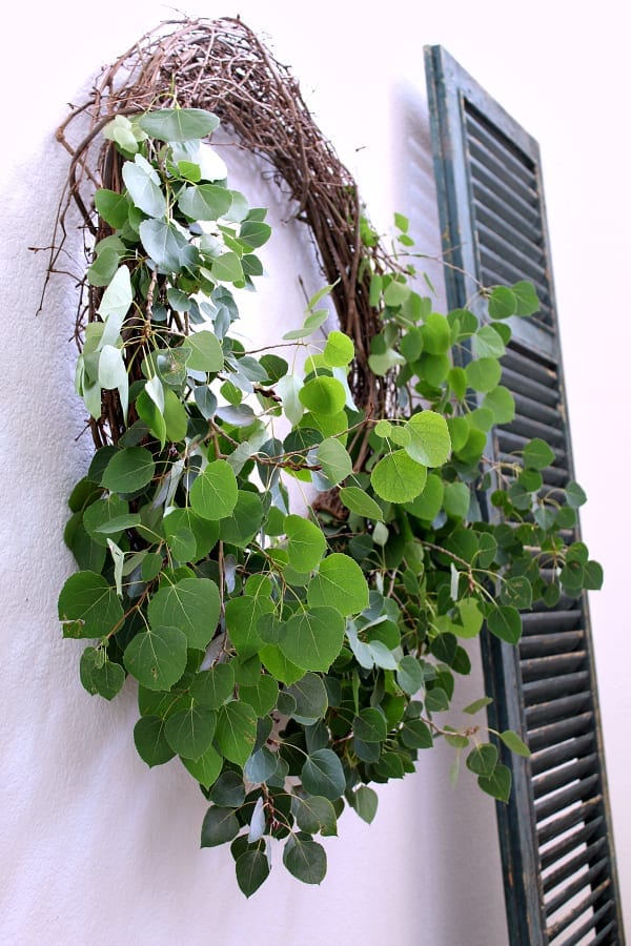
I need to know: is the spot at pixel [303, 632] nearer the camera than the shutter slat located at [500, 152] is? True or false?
true
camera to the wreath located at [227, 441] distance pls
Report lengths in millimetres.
approx. 1099 millimetres
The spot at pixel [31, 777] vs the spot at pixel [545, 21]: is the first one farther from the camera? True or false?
false
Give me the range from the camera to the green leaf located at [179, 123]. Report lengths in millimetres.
approx. 1004 millimetres
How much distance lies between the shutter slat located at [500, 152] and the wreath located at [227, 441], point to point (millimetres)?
approx. 817 millimetres
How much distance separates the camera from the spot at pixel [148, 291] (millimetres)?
approx. 1020 millimetres
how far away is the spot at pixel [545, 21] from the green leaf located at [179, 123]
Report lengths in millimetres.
approx. 1250 millimetres
